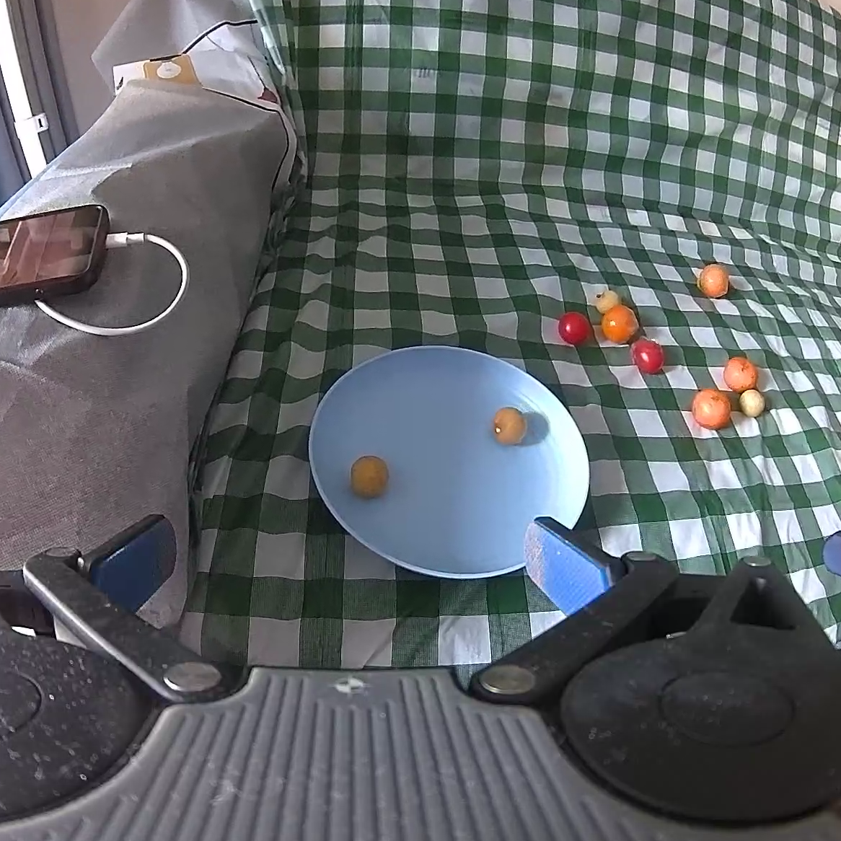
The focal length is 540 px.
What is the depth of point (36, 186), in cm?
32.4
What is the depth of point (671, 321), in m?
0.483
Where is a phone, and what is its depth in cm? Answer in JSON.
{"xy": [26, 260], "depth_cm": 24.8}
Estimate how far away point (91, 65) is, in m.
0.739
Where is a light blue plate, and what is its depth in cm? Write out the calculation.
Position in the image: (462, 497)
Edges: (310, 434), (587, 490)
Size in the image = sqrt((587 - 310)^2 + (490 - 434)^2) = 283 px
True size: about 18.9 cm
Distance from the camera = focal length * true size / size in the image = 540 * 18.9 / 283 = 36.1 cm
